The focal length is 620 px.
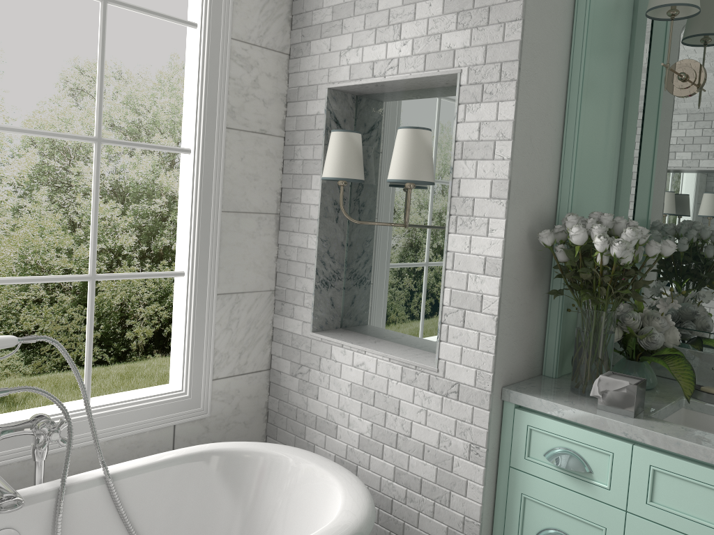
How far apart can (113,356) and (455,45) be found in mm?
6825

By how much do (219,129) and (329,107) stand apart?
0.49 metres

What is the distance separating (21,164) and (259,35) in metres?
5.17

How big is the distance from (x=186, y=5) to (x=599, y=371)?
296 inches

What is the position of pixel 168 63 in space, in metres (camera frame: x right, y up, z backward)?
(-2.42, 2.29, -7.91)

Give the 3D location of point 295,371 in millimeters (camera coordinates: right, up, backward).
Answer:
(-282, -602, -2854)

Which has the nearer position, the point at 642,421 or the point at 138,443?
the point at 642,421

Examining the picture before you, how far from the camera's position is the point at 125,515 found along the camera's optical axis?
2.16 metres

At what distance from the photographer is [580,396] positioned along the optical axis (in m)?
2.14

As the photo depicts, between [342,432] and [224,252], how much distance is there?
936 millimetres

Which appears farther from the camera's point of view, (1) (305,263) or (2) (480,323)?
(1) (305,263)

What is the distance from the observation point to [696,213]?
242 centimetres

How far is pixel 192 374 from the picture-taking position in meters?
2.67

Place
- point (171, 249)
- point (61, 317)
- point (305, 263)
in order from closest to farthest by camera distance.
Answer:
point (305, 263) → point (61, 317) → point (171, 249)

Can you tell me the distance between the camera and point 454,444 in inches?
88.3

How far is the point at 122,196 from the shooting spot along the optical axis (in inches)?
301

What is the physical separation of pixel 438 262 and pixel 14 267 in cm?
596

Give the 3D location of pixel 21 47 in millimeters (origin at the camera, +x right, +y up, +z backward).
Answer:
(-3627, 2096, -6673)

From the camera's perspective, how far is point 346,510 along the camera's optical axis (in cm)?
201

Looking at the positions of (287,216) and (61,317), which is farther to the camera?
(61,317)

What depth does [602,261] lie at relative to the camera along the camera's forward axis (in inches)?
80.1

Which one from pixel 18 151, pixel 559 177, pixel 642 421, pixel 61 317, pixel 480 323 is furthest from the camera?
pixel 61 317

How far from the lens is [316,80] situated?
109 inches
